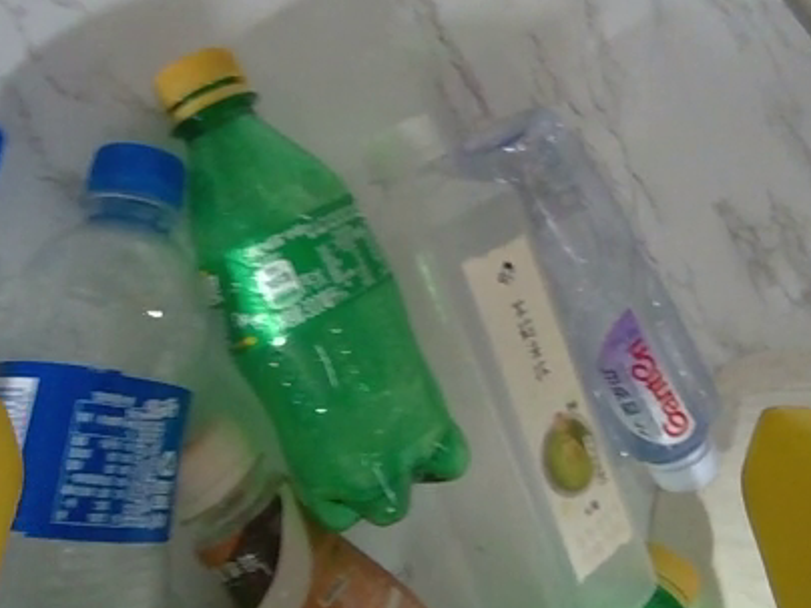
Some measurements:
Prompt: How should I move, left or right, to get my gripper in line with the yellow cap near (203, 79)? Answer in a sentence.
Response: Relative to the gripper, the yellow cap near (203, 79) is on the left.

Prompt: Which direction and how far sideways to align the fingertips with the green bottle near (292, 265)? (in cm) Answer in a sentence.
Response: The arm's lateral step to align the jaws with the green bottle near (292, 265) is 2.7cm to the left.

Prompt: After a 40cm push forward along its pointing axis, is the end effector still shy of the yellow cap near (203, 79)?
Response: no

